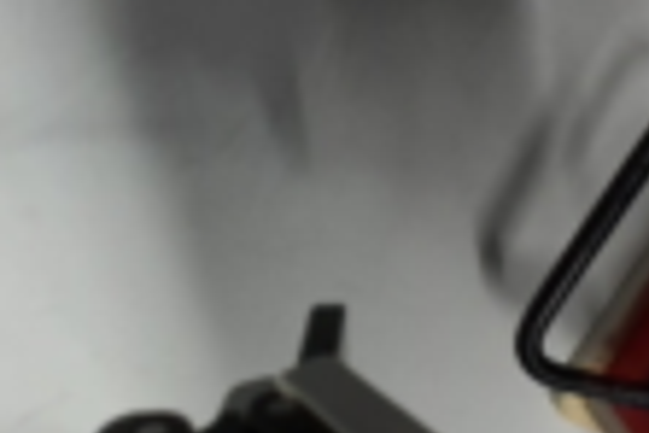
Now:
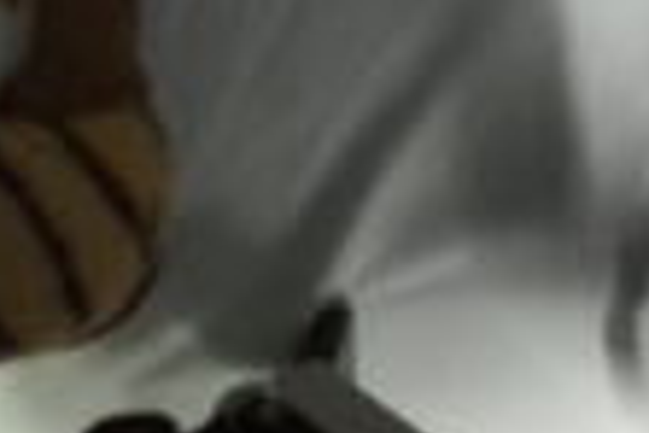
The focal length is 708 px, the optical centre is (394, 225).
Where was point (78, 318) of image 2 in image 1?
on the gripper
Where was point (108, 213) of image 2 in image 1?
out of view
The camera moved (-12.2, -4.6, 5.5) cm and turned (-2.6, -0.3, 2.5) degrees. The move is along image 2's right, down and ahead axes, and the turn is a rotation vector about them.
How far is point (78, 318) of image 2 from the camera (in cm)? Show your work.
In image 1: it moves with the camera, so can't triangulate
Depth ≈ 8.9 cm
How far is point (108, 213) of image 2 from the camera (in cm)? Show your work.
In image 1: out of view, so can't triangulate
Depth ≈ 8.5 cm
